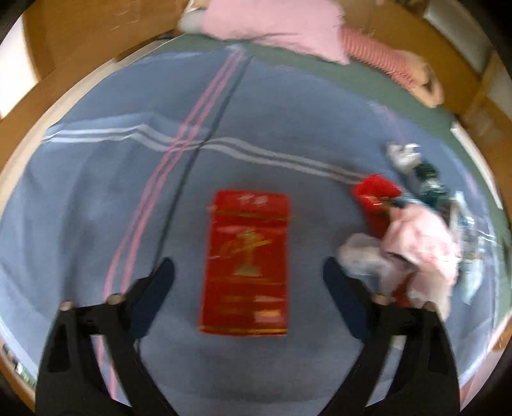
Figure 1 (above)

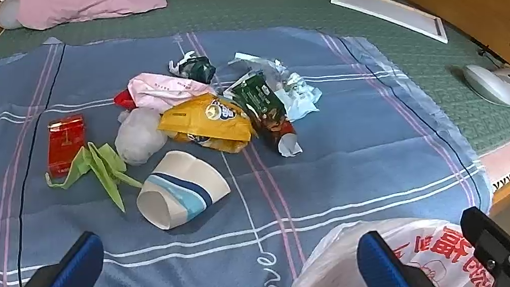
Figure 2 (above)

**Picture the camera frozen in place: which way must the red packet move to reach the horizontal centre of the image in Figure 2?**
right

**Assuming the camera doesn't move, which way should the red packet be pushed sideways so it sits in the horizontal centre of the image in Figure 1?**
left

